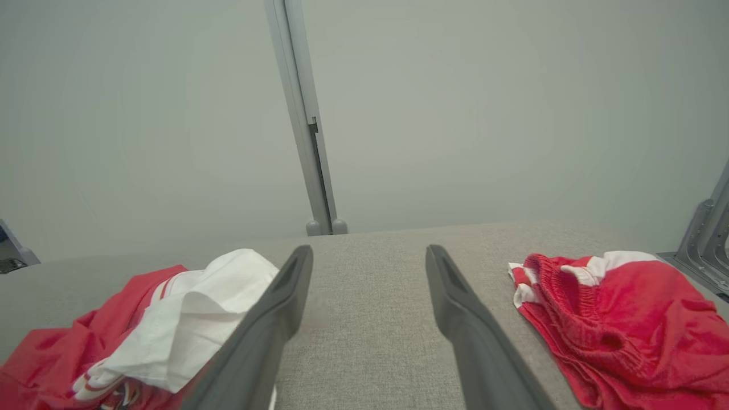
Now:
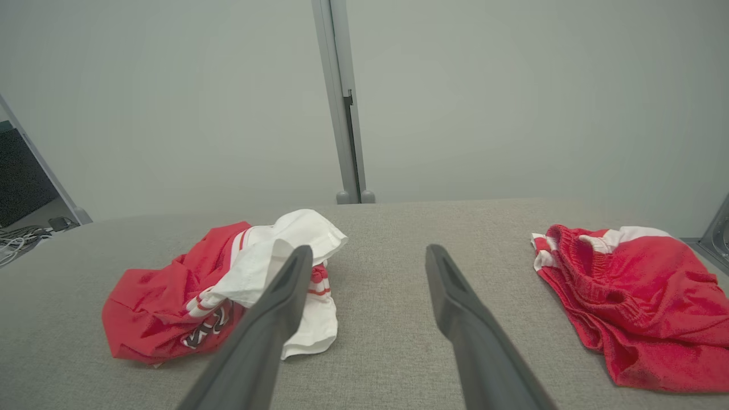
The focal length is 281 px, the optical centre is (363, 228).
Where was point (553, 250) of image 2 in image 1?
[534, 284]
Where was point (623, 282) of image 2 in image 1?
[616, 319]
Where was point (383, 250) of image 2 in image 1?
[344, 290]
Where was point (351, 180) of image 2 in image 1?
[321, 209]
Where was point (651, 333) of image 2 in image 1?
[657, 384]
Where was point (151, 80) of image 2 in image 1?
[103, 110]
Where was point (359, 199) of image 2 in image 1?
[330, 229]
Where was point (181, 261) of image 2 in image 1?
[87, 320]
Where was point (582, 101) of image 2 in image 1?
[547, 122]
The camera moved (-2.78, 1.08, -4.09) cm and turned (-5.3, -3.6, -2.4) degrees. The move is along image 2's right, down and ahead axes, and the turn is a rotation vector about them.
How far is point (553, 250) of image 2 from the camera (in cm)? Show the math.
In image 1: (534, 284)
Lens distortion: small
With the camera's turn undone = (534, 284) rotated by (5.3, 3.6, 2.4) degrees = (554, 267)
Parallax in y = 267 - 250 = 17 px
Pixels from centre = 267 - 228 = 39 px
Depth = (focal length · move down - pixels from centre · move ahead) / parallax = (281 · 1.08 - 39 · (-4.09)) / 17 = (303.48 - (-159.51)) / 17 = 462.99 / 17 = 27.2 cm
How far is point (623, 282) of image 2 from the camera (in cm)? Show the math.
In image 1: (616, 319)
Lens distortion: too large to triangulate
Depth by eye ≈ 24.6 cm
